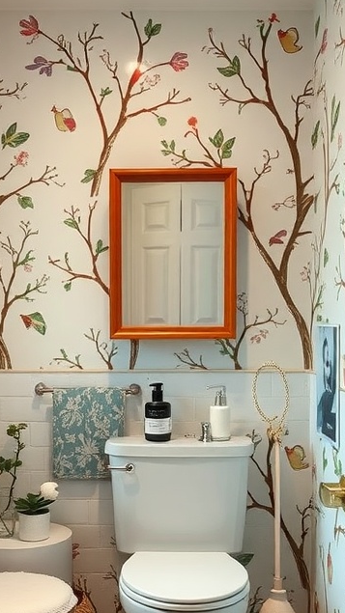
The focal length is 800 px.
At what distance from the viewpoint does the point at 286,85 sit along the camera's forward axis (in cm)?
290

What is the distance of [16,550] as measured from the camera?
2.54 m

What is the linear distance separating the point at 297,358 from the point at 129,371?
0.60 m

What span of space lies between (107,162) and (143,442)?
3.28 ft

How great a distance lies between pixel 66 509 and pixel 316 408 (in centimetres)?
97

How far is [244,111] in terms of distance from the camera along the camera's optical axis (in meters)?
2.90

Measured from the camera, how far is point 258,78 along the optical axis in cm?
290

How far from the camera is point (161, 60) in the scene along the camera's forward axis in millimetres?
2895

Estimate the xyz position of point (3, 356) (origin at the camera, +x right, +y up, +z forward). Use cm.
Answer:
(-61, -18, 286)

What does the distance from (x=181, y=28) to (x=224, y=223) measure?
70 centimetres

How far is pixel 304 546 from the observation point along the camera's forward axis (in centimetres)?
286

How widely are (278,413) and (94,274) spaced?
830 millimetres

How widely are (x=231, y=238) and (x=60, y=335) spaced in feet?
2.29

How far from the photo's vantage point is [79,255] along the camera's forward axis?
288cm

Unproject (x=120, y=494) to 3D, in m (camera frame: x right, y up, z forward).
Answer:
(-0.18, -0.64, 2.67)

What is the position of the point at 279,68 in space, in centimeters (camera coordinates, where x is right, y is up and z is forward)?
(38, 84, 291)

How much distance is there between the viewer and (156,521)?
2.64 m

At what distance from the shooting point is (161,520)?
2.64 metres
